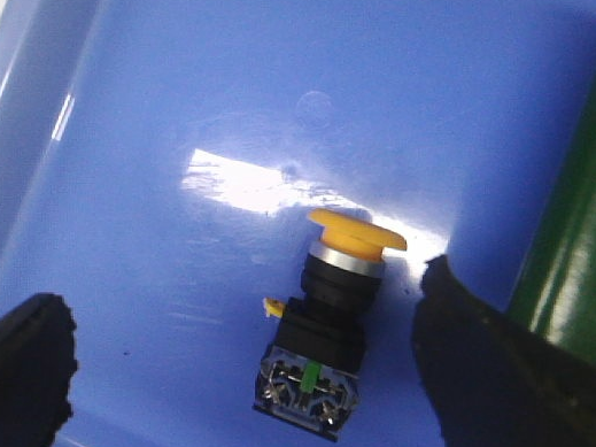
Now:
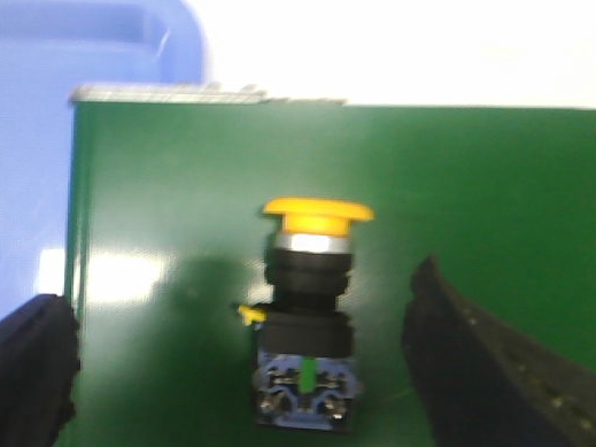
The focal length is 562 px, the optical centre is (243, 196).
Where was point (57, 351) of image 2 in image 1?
on the gripper
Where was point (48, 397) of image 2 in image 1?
on the gripper
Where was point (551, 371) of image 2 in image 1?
on the gripper
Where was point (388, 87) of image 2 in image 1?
out of view
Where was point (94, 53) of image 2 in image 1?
out of view
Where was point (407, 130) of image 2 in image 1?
out of view
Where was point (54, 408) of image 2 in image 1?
on the gripper
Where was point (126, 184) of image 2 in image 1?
out of view
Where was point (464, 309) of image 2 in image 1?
on the gripper
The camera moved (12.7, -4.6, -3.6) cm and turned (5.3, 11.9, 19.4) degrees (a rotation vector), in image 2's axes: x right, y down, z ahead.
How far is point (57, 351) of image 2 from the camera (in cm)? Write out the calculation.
In image 1: it moves with the camera, so can't triangulate
Estimated depth ≈ 10.3 cm
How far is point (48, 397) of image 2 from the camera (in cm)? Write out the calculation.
In image 1: it moves with the camera, so can't triangulate
Estimated depth ≈ 9.9 cm
